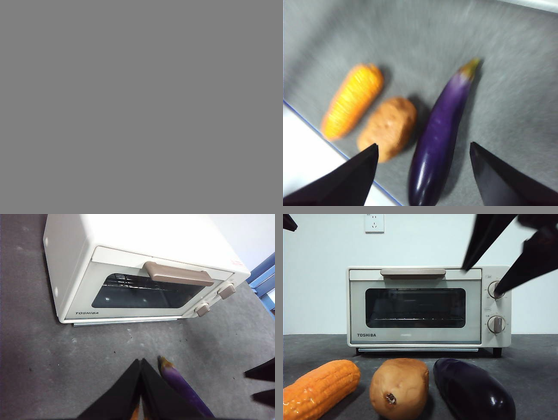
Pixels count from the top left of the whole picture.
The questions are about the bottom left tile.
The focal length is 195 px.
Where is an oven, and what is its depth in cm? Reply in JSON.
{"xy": [141, 270], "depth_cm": 28.5}
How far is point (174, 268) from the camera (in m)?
0.295
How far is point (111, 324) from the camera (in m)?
0.423
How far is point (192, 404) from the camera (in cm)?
38.4
